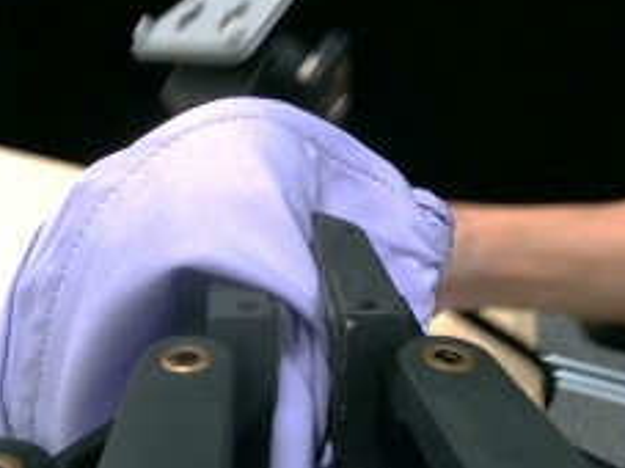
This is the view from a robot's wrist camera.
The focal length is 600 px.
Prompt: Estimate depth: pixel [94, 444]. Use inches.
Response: 2.6 inches.

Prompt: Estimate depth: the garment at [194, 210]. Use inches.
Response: 3.8 inches.

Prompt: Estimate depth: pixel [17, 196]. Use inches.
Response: 19.9 inches.

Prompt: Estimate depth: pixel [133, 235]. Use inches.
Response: 3.8 inches.

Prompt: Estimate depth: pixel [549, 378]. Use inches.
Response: 17.0 inches.

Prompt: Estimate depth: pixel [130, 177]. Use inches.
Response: 4.4 inches.

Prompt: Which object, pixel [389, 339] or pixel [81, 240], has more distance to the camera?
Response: Pixel [81, 240].

